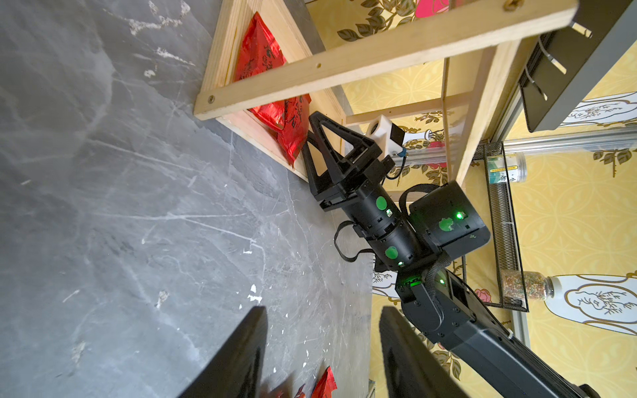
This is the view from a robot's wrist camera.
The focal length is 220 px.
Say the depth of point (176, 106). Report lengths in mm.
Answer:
173mm or so.
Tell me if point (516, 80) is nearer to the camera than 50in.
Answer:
yes
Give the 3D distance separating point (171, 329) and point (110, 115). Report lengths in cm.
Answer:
14.3cm or so.
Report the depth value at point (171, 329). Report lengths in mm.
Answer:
Maybe 164mm.
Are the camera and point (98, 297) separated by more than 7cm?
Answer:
yes
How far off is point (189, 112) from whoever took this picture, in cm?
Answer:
I'd say 18.3cm.
